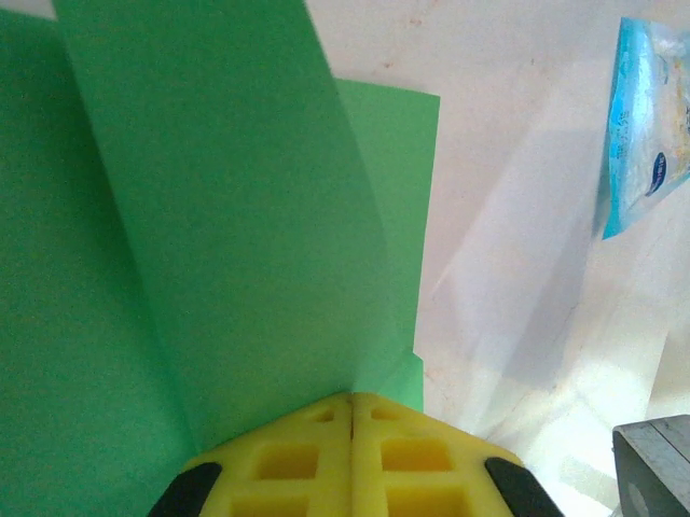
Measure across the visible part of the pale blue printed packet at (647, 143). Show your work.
Real span: about 9.3 cm
Edges: (638, 219), (663, 26)
Span in the image = sqrt((663 - 638)^2 + (219 - 26)^2) = 195 px
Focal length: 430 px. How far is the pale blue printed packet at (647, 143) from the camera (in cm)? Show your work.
Distance from the camera = focal length * real span / span in the image = 430 * 9.3 / 195 = 20.5 cm
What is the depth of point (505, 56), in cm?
11.2
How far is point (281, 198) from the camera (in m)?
0.067
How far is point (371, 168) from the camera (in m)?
0.081
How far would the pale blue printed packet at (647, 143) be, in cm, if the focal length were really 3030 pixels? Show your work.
Distance from the camera = focal length * real span / span in the image = 3030 * 9.3 / 195 = 144.5 cm
